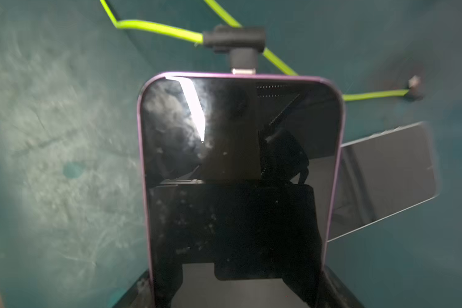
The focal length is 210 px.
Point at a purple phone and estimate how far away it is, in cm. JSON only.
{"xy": [234, 134], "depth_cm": 7.8}
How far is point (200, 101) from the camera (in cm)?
7.5
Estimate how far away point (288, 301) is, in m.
0.089
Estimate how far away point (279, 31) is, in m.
0.179
